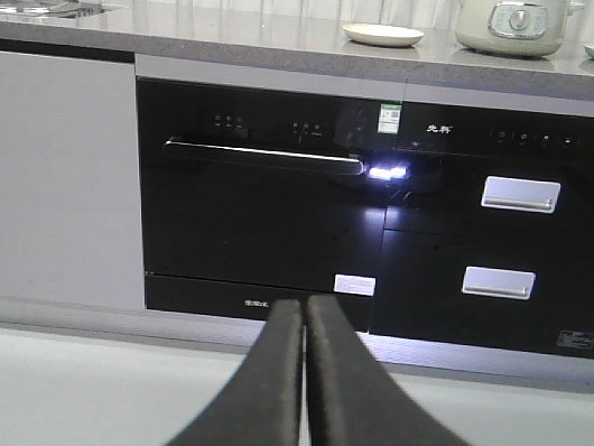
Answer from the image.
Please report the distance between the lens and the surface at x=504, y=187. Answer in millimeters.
~1253 millimeters
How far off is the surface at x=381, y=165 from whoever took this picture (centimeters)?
~125.1 centimeters
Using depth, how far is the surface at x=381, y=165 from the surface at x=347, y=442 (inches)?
~47.6 inches
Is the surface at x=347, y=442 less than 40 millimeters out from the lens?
no
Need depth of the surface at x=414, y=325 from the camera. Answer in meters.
~1.446 meters
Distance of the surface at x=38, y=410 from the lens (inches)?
~50.9 inches
